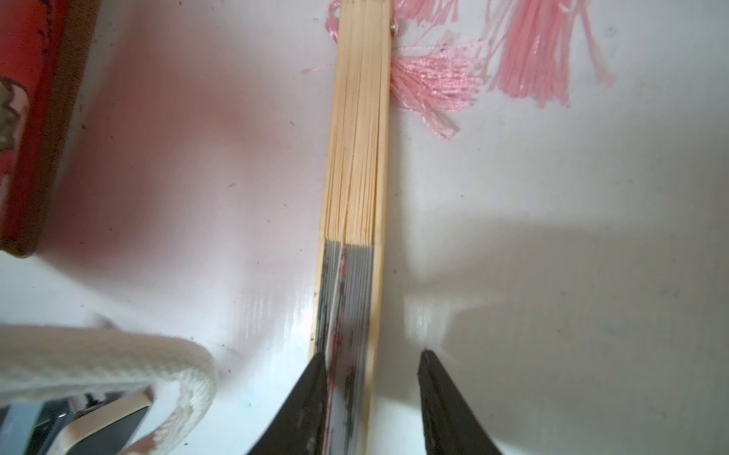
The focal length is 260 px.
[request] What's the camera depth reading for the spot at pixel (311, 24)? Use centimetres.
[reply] 12.7
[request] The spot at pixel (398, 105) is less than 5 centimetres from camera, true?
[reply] nope
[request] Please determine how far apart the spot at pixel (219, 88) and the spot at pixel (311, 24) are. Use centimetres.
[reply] 6.1
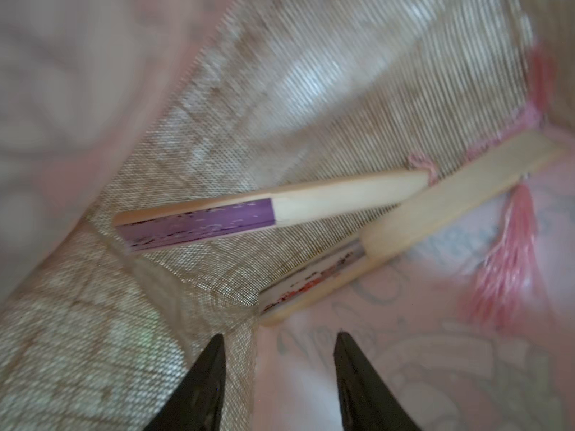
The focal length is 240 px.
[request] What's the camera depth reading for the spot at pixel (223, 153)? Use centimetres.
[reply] 14.3
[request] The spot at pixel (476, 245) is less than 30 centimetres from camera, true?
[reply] yep
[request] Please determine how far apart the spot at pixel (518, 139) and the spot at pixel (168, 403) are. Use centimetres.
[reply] 20.9
